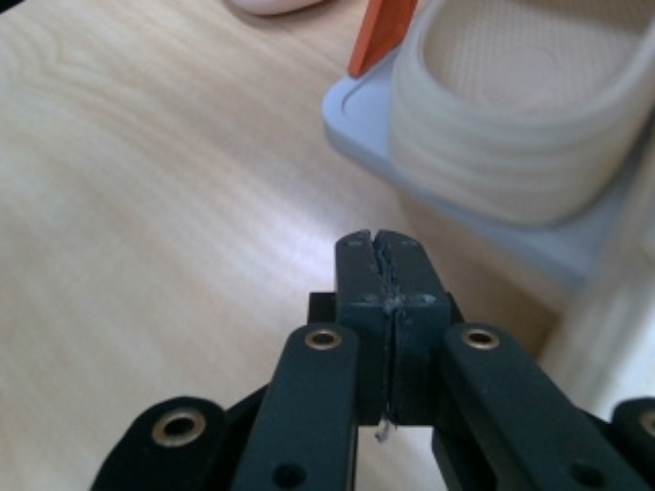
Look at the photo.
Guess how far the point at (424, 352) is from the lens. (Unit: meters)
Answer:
0.080 m or so.
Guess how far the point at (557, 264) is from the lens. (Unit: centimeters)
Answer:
Around 15.5 cm.
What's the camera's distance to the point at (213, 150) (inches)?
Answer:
8.6 in, roughly.
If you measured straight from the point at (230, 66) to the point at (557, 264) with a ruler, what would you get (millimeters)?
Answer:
Roughly 199 mm in a straight line.
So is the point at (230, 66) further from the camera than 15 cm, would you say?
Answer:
yes
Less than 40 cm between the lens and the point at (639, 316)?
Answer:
yes
